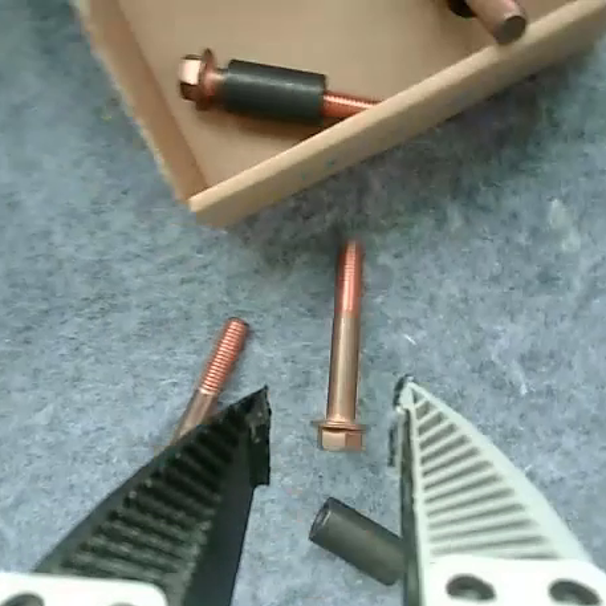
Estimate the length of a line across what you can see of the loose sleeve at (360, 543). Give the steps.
Real size ≈ 1.7 cm
Edge pixels: (349, 563), (373, 522)
Apparent size = sqrt((373 - 349)^2 + (563 - 522)^2) = 48 px
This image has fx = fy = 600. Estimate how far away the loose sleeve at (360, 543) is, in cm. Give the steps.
Distance = focal length * real size / apparent size = 600 * 1.7 / 48 = 21.2 cm
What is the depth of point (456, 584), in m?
0.077
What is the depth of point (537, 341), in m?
0.219
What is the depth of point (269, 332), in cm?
22.6
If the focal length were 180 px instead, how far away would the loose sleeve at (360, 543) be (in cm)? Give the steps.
Distance = focal length * real size / apparent size = 180 * 1.7 / 48 = 6.4 cm
